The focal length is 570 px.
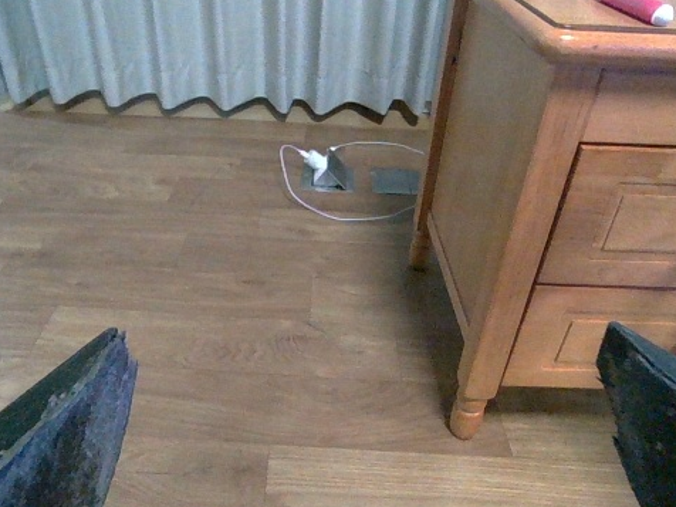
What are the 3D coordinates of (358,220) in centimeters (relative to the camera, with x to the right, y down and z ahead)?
(4.1, -6.7, 115.8)

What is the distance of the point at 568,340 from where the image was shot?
622 mm

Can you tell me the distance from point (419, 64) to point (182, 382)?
1033 millimetres

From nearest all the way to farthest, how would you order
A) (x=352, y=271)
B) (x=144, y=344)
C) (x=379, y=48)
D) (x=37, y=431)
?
(x=37, y=431) < (x=144, y=344) < (x=352, y=271) < (x=379, y=48)

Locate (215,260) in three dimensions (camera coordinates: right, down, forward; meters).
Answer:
(-0.223, 0.013, 1.019)

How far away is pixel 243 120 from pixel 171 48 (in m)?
0.26

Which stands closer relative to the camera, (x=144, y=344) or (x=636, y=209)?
(x=636, y=209)

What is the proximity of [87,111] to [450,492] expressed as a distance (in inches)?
53.24

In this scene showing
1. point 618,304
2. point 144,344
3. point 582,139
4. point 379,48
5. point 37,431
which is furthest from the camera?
point 379,48

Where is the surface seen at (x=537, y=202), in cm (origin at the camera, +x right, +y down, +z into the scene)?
(17.7, -4.6, 51.5)

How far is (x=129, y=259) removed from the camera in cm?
100.4

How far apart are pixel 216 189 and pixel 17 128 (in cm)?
62.2

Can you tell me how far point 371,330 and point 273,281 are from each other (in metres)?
0.20

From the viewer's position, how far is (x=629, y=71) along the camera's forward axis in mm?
445

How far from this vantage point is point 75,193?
116.6cm

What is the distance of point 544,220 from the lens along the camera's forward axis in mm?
527

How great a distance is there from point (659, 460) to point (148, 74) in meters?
1.56

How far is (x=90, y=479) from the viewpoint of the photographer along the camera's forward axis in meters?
0.09

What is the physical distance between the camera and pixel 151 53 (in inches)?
55.91

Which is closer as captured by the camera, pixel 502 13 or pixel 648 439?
pixel 648 439

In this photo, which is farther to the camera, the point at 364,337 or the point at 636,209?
the point at 364,337

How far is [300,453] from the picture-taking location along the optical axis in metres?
0.71

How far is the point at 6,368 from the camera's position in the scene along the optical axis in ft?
2.57
